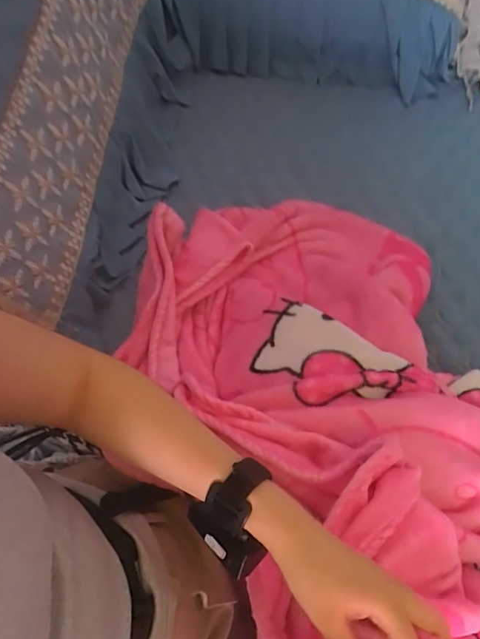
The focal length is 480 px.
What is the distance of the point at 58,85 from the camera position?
0.788 metres

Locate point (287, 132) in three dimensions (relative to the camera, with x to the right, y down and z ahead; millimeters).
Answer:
(89, -317, 930)

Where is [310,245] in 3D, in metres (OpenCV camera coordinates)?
(0.116, -0.109, 0.800)

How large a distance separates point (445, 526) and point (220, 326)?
0.407 meters

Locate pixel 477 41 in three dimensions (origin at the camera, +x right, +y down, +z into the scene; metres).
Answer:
(0.426, -0.476, 0.937)

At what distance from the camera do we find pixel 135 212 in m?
0.900

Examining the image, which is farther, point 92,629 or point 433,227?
point 433,227

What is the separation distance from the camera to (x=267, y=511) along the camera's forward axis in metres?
0.316

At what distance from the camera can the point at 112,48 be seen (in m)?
0.901

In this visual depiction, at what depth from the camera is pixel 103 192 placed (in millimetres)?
852

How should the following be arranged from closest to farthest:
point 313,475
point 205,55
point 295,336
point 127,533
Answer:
point 127,533 < point 313,475 < point 295,336 < point 205,55

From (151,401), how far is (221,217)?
1.551 feet

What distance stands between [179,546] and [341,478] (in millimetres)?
171

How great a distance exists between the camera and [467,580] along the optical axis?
44.6 centimetres

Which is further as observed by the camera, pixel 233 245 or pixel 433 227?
pixel 433 227

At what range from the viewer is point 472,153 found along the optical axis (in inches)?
33.44

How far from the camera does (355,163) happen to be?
2.954 feet

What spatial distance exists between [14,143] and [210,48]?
1.800 ft

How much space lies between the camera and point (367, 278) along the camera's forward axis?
0.659 metres

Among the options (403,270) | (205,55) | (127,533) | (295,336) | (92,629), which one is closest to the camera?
(92,629)

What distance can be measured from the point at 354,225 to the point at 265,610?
62.1 centimetres

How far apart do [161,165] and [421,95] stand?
1.595ft

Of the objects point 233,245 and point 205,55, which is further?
point 205,55
